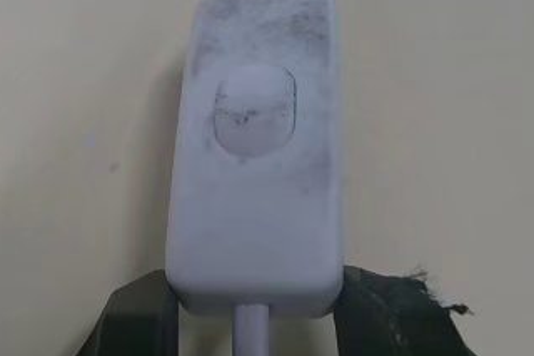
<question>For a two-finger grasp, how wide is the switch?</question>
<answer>12mm</answer>
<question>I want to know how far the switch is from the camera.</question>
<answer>92mm</answer>
